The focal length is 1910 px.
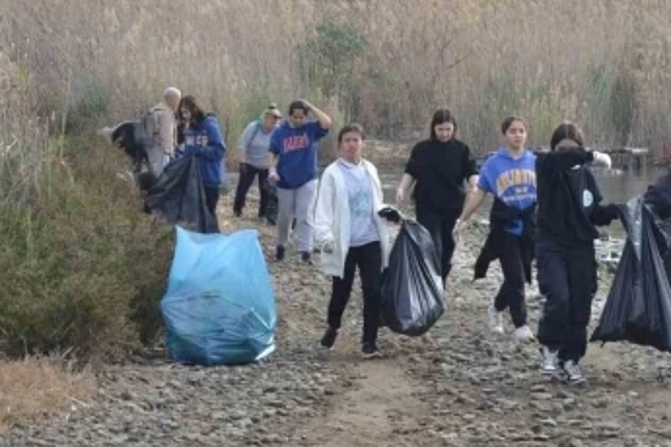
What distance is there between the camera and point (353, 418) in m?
11.1

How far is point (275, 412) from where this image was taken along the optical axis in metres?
11.2

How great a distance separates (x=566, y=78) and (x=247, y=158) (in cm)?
1131

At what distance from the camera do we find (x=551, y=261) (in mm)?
12205

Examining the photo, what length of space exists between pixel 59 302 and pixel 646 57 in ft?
68.2

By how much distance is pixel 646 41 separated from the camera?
31.9m

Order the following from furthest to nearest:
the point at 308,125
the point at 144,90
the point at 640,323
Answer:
the point at 144,90 > the point at 308,125 > the point at 640,323

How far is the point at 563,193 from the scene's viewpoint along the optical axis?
1206cm

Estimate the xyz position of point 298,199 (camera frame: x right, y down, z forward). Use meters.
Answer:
(-0.36, -0.24, 18.52)

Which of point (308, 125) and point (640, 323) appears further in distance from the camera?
point (308, 125)

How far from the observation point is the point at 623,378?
12417 millimetres

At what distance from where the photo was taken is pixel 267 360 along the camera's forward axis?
1305 centimetres

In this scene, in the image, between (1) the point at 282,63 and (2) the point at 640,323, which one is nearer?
(2) the point at 640,323

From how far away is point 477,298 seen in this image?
54.8 feet

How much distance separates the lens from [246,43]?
28.4 m

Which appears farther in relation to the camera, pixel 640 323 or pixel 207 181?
pixel 207 181

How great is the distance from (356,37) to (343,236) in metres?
19.8

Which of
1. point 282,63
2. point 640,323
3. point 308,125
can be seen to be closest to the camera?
point 640,323

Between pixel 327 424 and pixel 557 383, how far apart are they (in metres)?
1.99

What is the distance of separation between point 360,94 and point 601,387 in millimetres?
21508

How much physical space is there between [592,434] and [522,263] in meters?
3.36

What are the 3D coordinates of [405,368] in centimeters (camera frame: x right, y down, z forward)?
(47, 98, 1285)

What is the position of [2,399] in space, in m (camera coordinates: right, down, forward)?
(-1.86, 0.98, 10.64)
